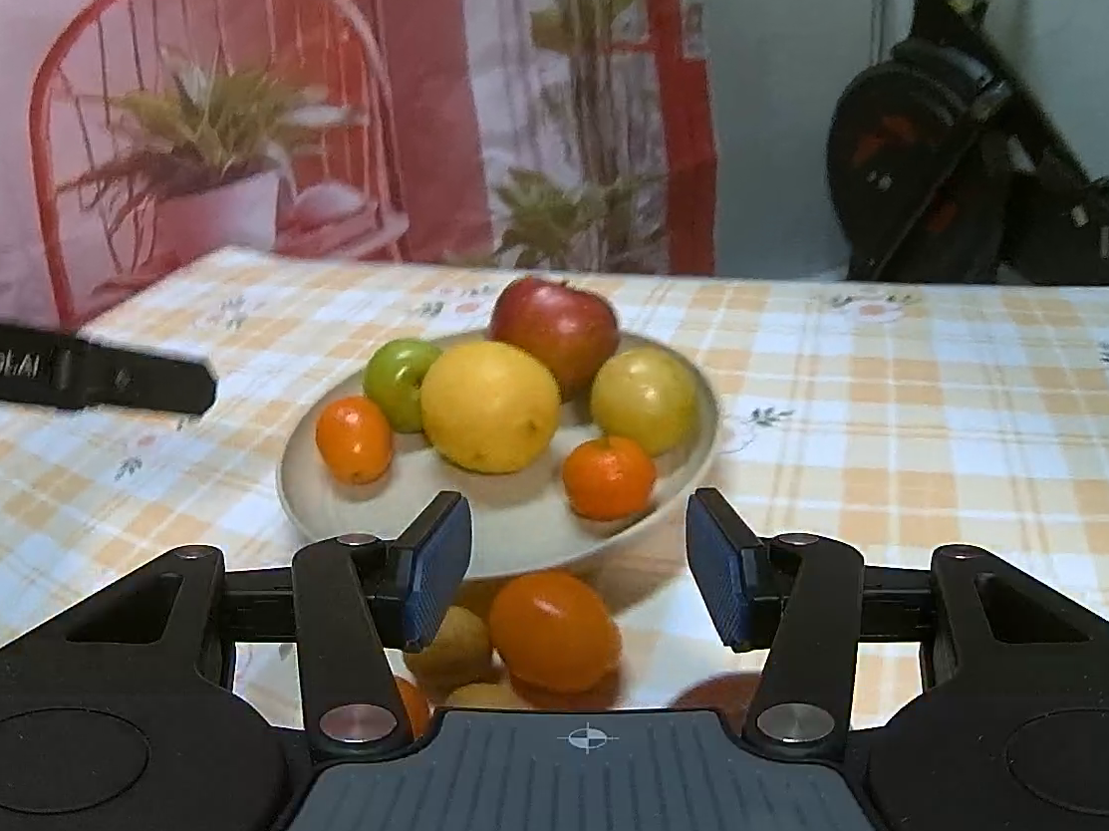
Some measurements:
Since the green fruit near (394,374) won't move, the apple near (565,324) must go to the left in the image to meet it.
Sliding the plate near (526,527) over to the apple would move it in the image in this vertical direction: up.
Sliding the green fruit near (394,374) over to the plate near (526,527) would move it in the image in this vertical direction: down.
